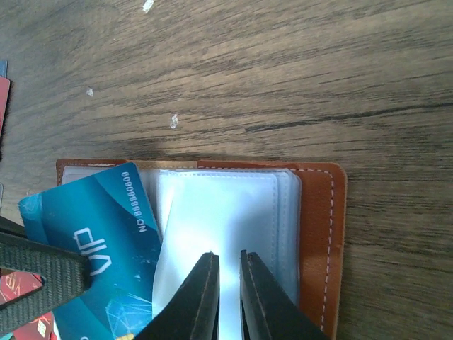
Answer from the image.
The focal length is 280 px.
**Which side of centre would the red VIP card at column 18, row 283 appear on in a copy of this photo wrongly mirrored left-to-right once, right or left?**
Right

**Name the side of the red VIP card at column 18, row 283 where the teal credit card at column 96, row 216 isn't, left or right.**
Left

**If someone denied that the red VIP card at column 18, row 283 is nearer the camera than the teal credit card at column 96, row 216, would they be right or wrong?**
Right

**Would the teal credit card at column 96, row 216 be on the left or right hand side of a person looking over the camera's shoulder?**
Left

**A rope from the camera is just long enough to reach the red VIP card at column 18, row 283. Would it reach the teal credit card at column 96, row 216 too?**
Yes

